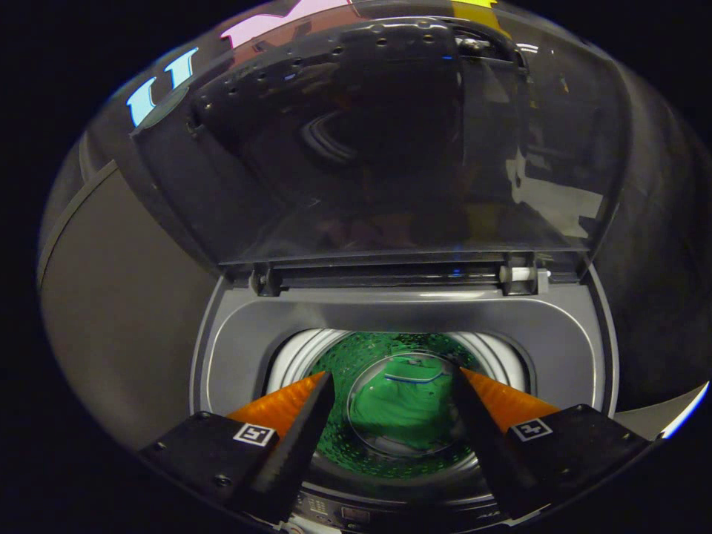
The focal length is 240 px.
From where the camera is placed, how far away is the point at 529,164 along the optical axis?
98 millimetres

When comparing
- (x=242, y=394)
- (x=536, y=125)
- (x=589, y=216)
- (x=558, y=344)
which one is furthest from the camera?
(x=242, y=394)

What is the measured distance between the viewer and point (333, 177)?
136 mm

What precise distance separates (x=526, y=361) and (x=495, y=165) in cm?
20.1

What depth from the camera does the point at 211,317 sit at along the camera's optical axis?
22.8 cm

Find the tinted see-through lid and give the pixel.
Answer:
[387,148]

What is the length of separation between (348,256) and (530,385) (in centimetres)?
21.6

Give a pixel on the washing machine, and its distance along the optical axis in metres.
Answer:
[402,311], 0.192 metres

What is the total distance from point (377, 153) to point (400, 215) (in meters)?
0.05

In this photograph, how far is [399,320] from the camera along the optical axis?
8.05 inches

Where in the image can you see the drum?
[298,356]

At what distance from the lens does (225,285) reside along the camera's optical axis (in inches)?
9.81

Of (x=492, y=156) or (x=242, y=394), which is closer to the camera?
(x=492, y=156)

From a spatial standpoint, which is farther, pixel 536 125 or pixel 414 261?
pixel 414 261

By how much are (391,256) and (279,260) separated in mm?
102

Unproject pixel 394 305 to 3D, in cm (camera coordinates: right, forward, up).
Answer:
(2.9, 18.5, -3.4)

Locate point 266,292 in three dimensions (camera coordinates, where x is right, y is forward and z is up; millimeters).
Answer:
(-87, 222, -27)

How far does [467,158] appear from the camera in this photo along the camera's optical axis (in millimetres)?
108

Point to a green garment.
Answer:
[398,404]

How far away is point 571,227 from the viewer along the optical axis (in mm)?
118

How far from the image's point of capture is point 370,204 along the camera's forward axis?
14.7 centimetres
